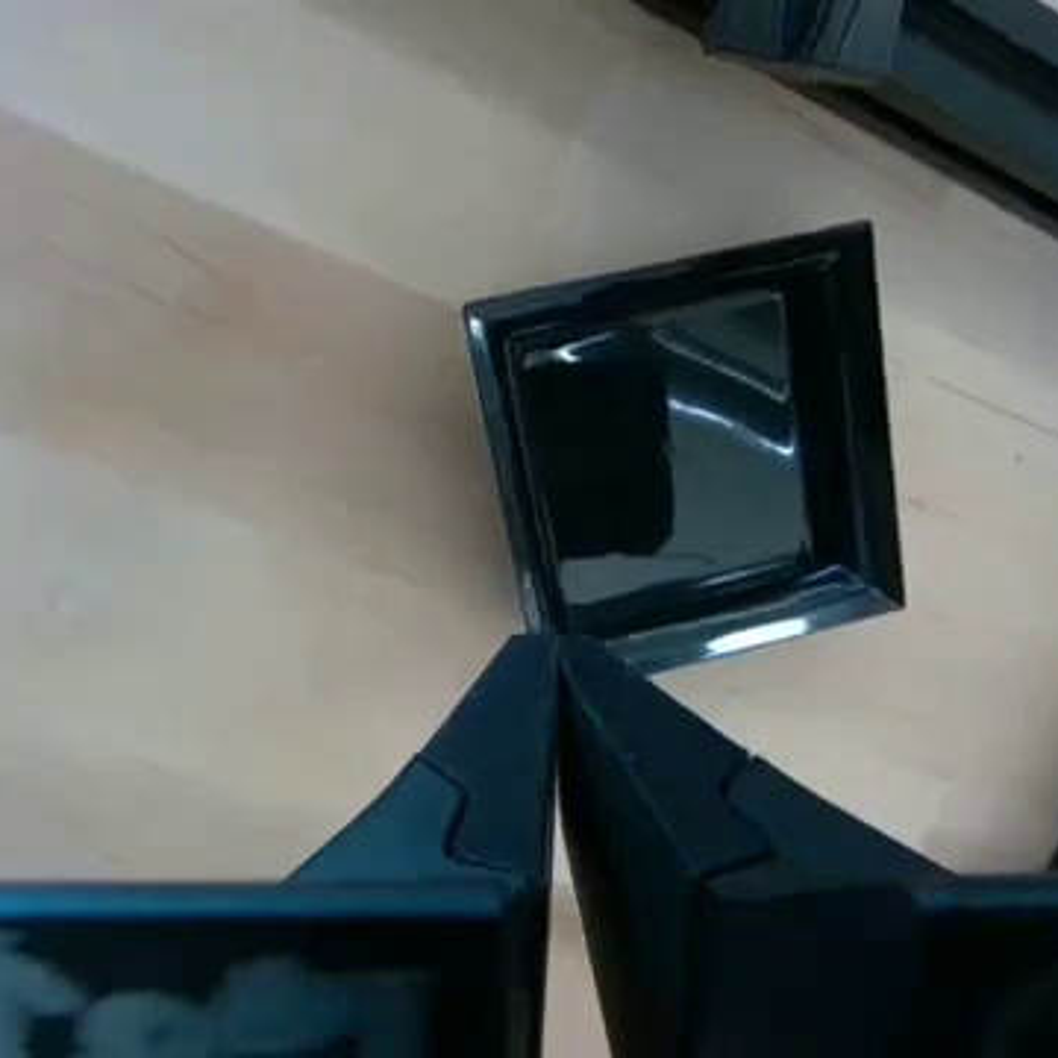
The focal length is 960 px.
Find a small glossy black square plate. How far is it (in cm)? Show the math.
Location: (692, 442)
Edge pixels: (500, 501), (886, 422)
Size in pixels = √((886 - 500)² + (501 - 422)²) = 394 px
Physical size ≈ 6.1 cm
Depth = focal length × physical size / size in pixels = 960 × 6.1 / 394 = 14.9 cm
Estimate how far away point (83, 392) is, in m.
0.142
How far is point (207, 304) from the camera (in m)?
0.142
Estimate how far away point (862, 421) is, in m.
0.147
